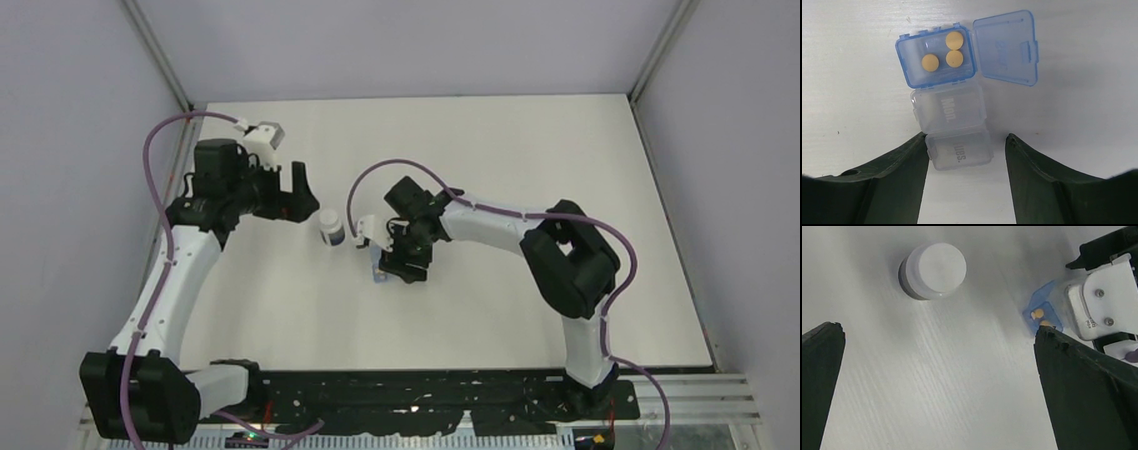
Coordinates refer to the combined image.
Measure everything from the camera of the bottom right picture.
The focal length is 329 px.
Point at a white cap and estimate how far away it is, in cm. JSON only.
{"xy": [933, 270], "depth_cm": 25.2}
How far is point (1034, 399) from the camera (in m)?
0.37
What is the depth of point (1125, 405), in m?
0.08
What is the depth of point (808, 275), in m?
0.31
